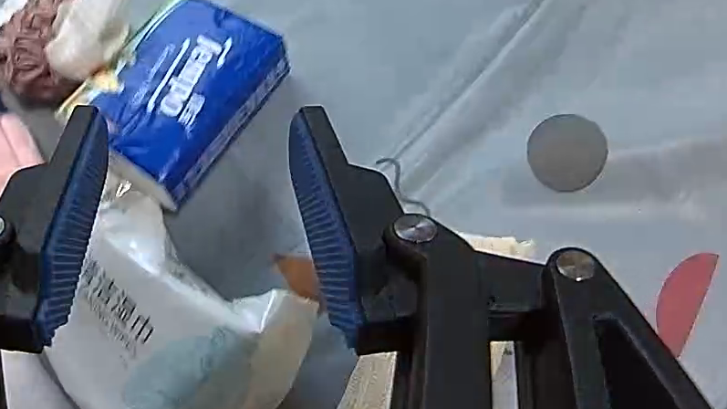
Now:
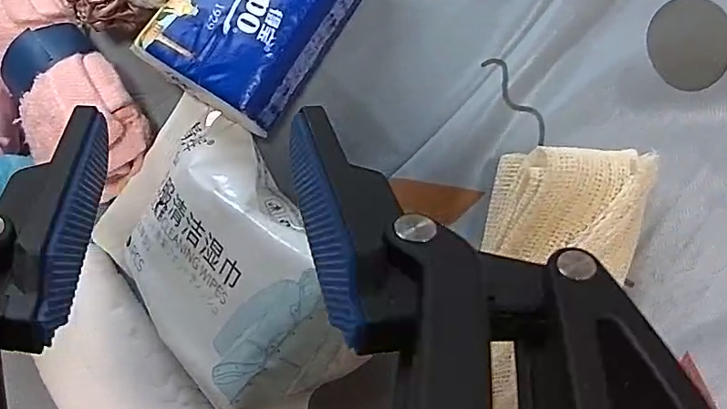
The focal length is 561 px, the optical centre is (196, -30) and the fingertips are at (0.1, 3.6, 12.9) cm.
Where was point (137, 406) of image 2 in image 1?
out of view
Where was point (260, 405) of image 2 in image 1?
out of view
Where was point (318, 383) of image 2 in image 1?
out of view
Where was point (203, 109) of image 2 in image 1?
[115, 180]
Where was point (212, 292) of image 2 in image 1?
[122, 346]
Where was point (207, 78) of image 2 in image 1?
[129, 151]
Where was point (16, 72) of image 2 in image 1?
out of view
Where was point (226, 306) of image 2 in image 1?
[136, 359]
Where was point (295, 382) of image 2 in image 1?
out of view
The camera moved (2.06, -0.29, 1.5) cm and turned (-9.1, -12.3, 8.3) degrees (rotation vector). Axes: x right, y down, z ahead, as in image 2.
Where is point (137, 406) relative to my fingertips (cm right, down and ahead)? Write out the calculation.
Same point in image 1: out of view, so can't triangulate
Estimated depth ≈ 15.3 cm
Right of the camera ≈ -2.1 cm
Down from the camera ≈ 15.3 cm
Offset = (right, down, depth) - fingertips = (-2.1, 15.3, 15.3) - (0.1, 3.6, 12.9) = (-2.2, 11.7, 2.4) cm
Would the fingertips close on that exact spot? no
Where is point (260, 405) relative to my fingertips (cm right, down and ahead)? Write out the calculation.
Same point in image 1: out of view, so can't triangulate
Estimated depth ≈ 12.5 cm
Right of the camera ≈ 1.8 cm
Down from the camera ≈ 12.5 cm
Offset = (right, down, depth) - fingertips = (1.8, 12.5, 12.5) - (0.1, 3.6, 12.9) = (1.7, 8.9, -0.4) cm
Would the fingertips close on that exact spot? no
